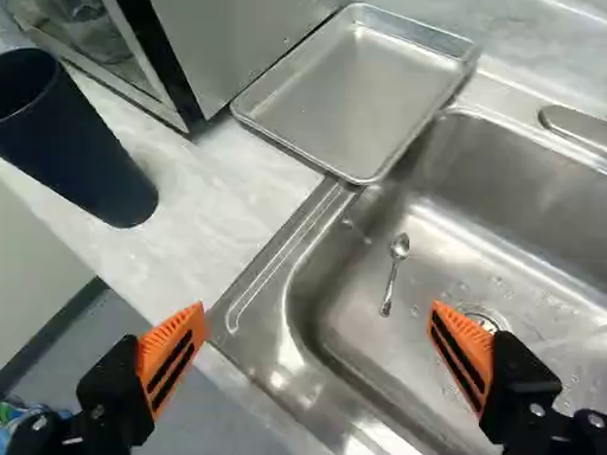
Checking: how far is the surface at <128, 122> from the surface at <557, 180> in mm? Reply in plain English.
Answer:
The surface at <128, 122> and the surface at <557, 180> are 621mm apart.
What's the depth of the surface at <157, 25> in this frame in mm? Reply in plain English.
Answer:
Measured from the camera, the surface at <157, 25> is 274mm away.
The surface at <549, 343> and the surface at <68, 397>: which is further from the camera? Reply in plain English.
Answer:
Between the surface at <549, 343> and the surface at <68, 397>, the object deeper in the scene is the surface at <68, 397>.
Looking at this photo, what's the depth of the surface at <128, 122> in mm? Reply in plain English.
Answer:
The camera sees the surface at <128, 122> at a depth of 434mm.
How much distance separates the camera from the surface at <139, 257> in mm? Reply in plain English.
Answer:
The distance between the camera and the surface at <139, 257> comes out to 324mm.
